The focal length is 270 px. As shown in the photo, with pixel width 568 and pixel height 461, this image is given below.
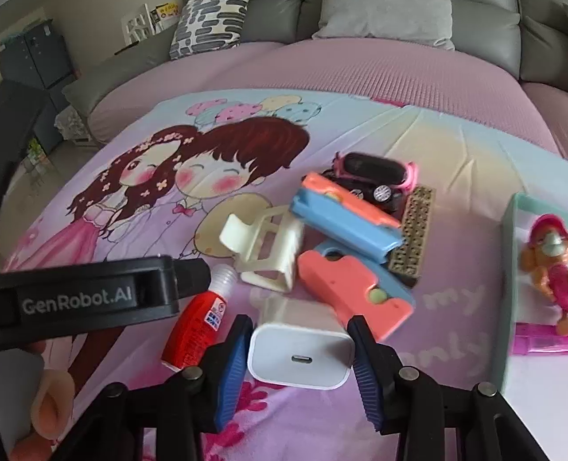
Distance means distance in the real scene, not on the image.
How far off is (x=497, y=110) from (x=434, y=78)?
13.0cm

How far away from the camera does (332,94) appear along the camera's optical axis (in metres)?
0.353

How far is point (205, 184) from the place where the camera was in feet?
0.829

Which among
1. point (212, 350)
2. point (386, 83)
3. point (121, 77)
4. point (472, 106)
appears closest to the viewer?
point (212, 350)

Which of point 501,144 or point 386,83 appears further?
point 386,83

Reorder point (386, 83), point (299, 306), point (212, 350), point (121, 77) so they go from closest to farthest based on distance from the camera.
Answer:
1. point (212, 350)
2. point (299, 306)
3. point (386, 83)
4. point (121, 77)

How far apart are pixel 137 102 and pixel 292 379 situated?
0.915 metres

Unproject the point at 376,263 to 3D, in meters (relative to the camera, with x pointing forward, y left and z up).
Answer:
(0.153, -0.054, -0.019)

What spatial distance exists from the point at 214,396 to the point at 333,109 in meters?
0.323

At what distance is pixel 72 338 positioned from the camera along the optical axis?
17.0 centimetres

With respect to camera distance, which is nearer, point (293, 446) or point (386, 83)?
point (293, 446)

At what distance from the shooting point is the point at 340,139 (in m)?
0.258

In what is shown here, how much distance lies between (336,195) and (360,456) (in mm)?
147

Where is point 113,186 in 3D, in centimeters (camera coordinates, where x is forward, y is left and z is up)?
(29.8, 21.8, 6.0)

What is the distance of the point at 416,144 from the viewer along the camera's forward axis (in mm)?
237

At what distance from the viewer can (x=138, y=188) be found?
0.910 feet

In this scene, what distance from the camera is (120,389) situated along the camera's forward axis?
6.3cm

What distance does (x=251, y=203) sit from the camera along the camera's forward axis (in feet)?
0.735

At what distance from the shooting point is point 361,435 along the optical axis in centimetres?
10.3

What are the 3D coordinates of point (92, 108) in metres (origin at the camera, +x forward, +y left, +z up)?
(0.941, 0.888, 0.583)

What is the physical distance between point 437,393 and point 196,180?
26.0 centimetres

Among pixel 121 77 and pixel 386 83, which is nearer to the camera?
pixel 386 83

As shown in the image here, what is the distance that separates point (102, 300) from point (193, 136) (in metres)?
0.303
